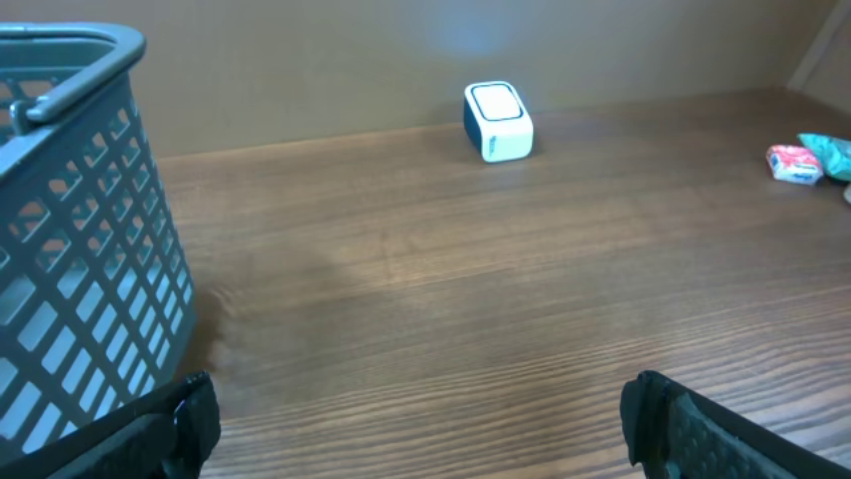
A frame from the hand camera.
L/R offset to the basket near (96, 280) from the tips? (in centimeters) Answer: 21.4 centimeters to the left
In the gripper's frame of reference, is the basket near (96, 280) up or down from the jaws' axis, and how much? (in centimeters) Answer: 7.2 centimeters down
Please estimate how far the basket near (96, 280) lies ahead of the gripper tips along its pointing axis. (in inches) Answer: 6.5 inches
